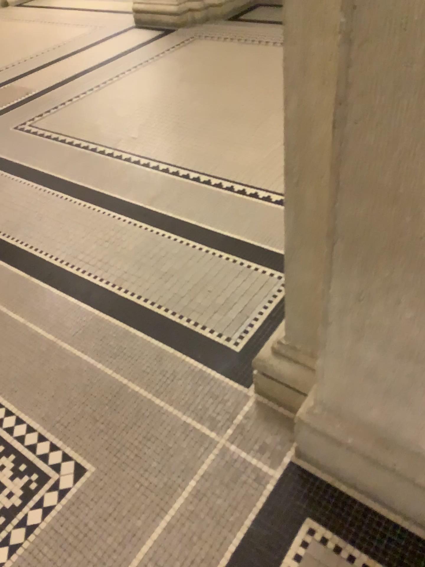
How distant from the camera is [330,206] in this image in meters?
0.83

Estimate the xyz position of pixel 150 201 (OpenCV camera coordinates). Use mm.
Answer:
(-348, -433, 2650)

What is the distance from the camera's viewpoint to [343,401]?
1.18m

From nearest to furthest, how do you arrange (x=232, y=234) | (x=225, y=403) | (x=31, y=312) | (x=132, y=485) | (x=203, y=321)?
(x=132, y=485) → (x=225, y=403) → (x=203, y=321) → (x=31, y=312) → (x=232, y=234)

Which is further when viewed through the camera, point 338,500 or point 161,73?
point 161,73

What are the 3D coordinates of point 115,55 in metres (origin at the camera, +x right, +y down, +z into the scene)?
(-1.02, -2.35, 4.91)

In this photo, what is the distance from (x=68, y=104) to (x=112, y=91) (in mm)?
410

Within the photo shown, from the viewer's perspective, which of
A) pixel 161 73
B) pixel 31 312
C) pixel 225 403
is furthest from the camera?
pixel 161 73

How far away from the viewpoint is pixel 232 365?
1729mm

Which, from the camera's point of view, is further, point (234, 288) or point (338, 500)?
point (234, 288)

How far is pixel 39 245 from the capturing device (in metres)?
2.45

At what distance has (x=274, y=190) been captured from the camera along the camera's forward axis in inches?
101

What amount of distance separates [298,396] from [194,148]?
79.7 inches

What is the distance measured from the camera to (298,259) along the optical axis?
1227 mm

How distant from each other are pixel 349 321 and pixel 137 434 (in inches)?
35.4

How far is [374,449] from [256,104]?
9.50ft

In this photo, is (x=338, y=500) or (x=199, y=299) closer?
(x=338, y=500)

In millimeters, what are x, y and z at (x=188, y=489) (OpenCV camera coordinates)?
(-70, 640, 1403)

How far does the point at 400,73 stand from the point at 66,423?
1.48 m

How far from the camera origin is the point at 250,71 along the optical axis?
13.4ft

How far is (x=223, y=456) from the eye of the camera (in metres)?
1.47

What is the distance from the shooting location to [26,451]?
5.11 feet

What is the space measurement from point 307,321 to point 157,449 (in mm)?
648
